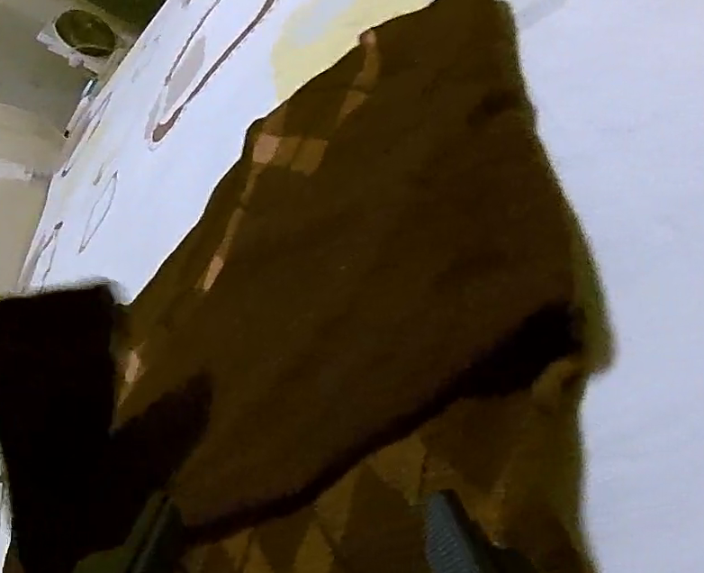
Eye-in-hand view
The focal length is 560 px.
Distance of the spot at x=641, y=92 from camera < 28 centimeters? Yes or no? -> Yes.
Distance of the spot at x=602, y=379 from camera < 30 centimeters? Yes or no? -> Yes.
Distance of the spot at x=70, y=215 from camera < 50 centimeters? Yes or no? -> No.
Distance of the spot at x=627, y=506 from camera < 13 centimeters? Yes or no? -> Yes.
